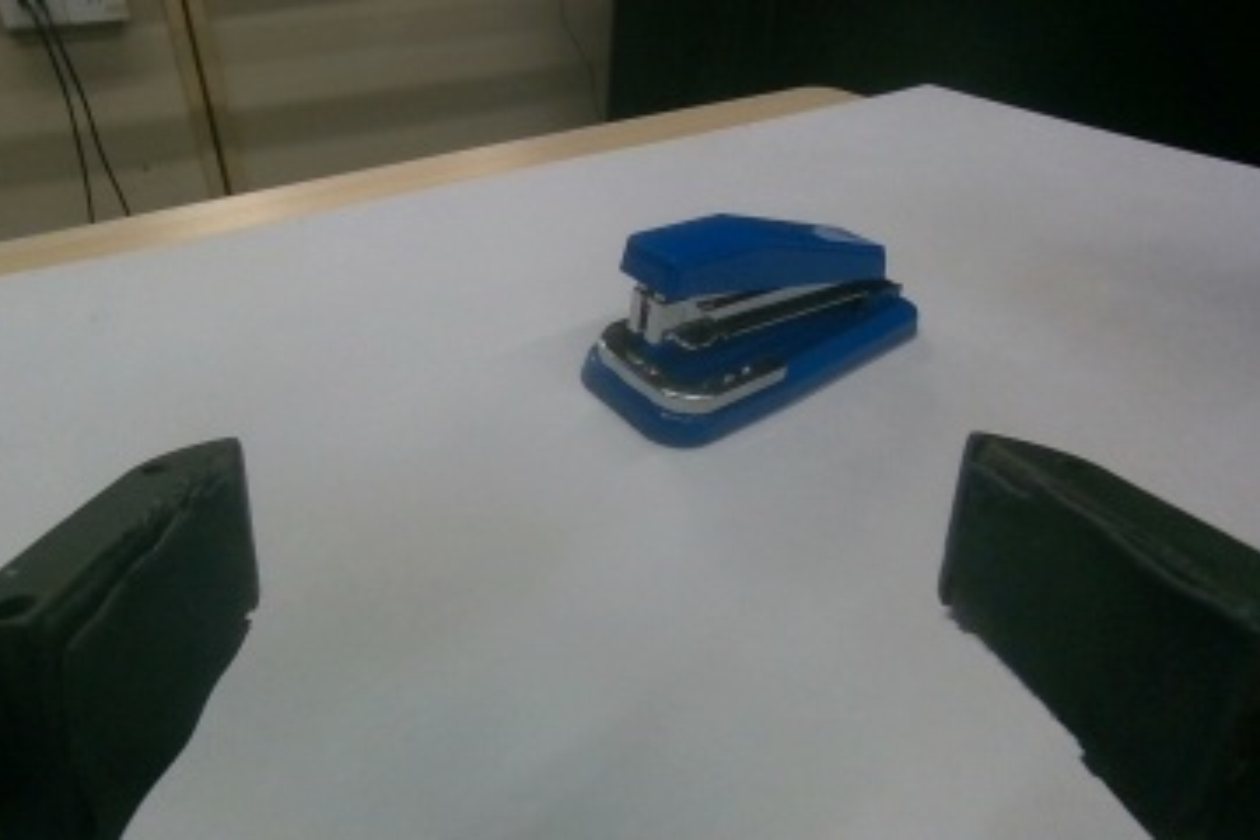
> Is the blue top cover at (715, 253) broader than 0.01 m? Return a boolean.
true
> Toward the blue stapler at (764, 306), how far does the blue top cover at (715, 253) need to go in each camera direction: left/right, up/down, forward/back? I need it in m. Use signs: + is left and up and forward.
[-0.026, -0.011, +0.034]
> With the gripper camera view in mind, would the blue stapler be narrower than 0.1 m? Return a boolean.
true
